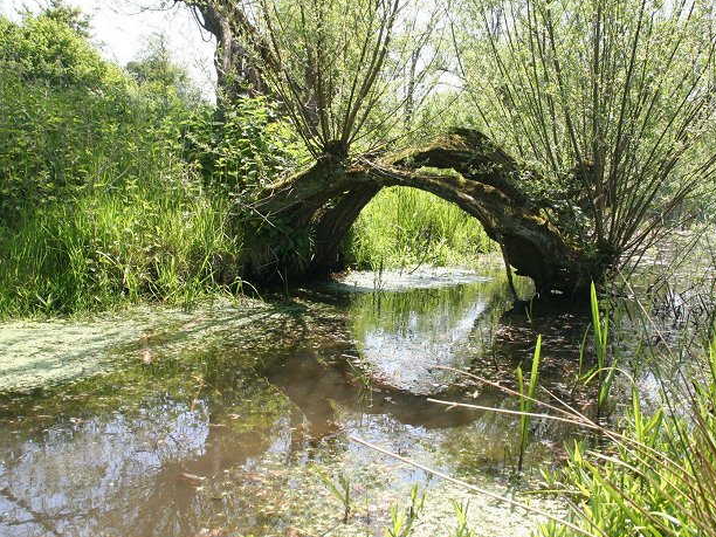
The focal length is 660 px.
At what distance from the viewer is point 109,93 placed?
8.76 meters

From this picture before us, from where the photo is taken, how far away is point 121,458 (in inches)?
118

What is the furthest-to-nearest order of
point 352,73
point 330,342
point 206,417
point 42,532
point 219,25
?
point 219,25 > point 352,73 > point 330,342 > point 206,417 > point 42,532

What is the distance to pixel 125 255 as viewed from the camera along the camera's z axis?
5.67 m

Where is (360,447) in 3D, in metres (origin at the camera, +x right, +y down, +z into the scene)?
(0.01, 0.86, 3.15)

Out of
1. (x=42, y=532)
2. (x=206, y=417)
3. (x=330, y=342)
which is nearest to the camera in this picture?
(x=42, y=532)

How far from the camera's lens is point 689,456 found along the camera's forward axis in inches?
60.2

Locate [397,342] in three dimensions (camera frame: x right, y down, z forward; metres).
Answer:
(0.31, 0.57, 5.10)

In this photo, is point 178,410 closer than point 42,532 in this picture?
No

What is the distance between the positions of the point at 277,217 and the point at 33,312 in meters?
2.42

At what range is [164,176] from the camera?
6.40 metres

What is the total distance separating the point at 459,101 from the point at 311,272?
7.95ft

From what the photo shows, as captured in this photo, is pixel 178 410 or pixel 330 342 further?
pixel 330 342

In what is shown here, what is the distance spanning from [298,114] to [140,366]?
3.17 meters

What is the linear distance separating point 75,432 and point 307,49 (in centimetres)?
390

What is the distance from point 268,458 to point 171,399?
0.95 meters

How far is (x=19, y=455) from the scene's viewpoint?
297 cm

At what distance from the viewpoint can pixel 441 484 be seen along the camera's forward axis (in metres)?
2.80

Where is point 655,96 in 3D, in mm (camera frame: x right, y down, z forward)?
(2369, -1368, 5193)

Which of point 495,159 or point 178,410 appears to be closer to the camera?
point 178,410

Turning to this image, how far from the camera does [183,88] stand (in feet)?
40.9

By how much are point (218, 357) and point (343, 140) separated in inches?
99.2

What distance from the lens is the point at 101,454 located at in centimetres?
301
